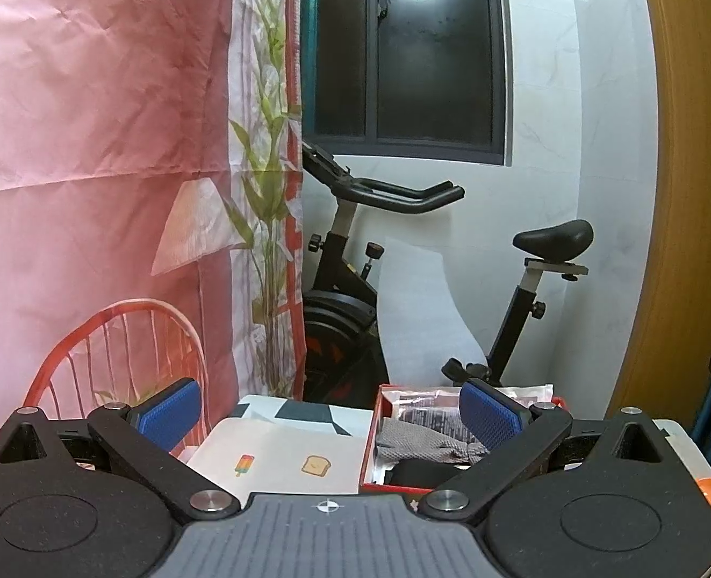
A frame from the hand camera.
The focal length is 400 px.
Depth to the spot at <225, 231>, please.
Around 66.3 cm.
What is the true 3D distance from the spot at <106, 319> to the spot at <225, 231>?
Around 31.3 cm.
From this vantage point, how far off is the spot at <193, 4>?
Around 44.3 cm.
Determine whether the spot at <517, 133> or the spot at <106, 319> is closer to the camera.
The spot at <106, 319>.
